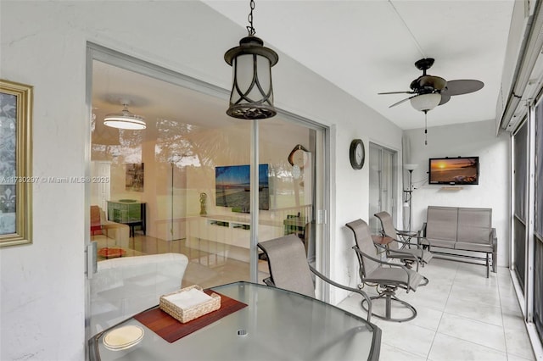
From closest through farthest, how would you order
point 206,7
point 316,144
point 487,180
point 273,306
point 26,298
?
point 26,298 < point 273,306 < point 206,7 < point 316,144 < point 487,180

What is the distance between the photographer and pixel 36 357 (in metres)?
1.14

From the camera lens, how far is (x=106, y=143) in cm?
150

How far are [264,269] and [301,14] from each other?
1.99m

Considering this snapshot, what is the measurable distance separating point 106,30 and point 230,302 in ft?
4.90

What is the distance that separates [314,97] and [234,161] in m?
1.20

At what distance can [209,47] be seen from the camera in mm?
1868

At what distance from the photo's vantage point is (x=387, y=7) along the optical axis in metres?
1.89

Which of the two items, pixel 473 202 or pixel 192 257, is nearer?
pixel 192 257

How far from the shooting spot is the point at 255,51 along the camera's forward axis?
1126 mm

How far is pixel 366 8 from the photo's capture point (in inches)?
74.8

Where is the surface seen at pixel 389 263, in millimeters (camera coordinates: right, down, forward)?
(1262, 897, 3031)

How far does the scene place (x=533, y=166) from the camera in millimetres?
2951

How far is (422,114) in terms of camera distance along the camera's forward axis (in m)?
4.78

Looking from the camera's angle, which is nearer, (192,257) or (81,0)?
(81,0)

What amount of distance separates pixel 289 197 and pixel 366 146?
1767 mm

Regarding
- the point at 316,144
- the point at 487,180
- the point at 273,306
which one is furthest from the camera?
the point at 487,180

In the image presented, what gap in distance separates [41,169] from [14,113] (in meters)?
0.23

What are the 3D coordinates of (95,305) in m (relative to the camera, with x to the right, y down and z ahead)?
(-0.90, 0.64, 1.44)

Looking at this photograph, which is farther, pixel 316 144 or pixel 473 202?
pixel 473 202

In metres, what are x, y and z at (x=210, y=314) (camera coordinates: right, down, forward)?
(-0.29, 0.64, 1.34)

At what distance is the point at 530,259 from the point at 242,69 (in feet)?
11.8

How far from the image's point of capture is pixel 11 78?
1.09 metres
